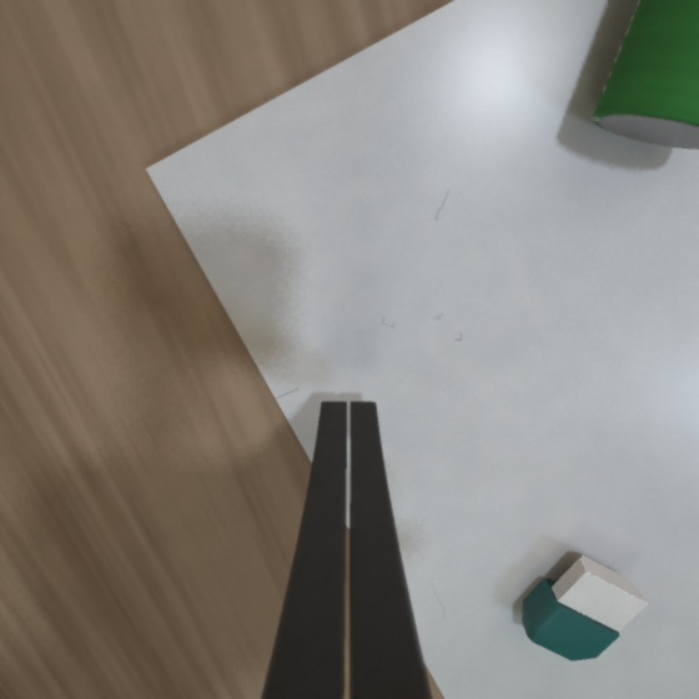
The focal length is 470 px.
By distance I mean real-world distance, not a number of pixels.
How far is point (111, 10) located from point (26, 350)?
0.294 feet

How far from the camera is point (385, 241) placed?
0.12m

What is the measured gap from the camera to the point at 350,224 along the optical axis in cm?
11.7

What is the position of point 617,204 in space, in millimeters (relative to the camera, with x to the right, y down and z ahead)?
(64, -35, 114)

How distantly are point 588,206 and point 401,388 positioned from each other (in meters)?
0.07

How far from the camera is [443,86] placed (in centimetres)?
10.7

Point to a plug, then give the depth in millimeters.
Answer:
(581,611), 143 millimeters

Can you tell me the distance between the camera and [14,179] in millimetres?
119

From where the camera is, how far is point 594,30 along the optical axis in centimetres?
10.2

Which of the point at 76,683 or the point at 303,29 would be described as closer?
the point at 303,29

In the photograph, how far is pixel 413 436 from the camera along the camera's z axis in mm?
136

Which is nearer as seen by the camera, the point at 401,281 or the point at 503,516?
the point at 401,281

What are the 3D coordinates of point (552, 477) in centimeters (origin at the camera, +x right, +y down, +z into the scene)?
(6.0, 3.8, 13.9)

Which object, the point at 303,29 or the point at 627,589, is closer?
the point at 303,29

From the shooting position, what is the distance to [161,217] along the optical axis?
0.396 feet

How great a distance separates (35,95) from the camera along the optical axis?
0.369ft

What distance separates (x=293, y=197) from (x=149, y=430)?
8.1 centimetres

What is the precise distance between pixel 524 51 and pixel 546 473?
0.11 metres
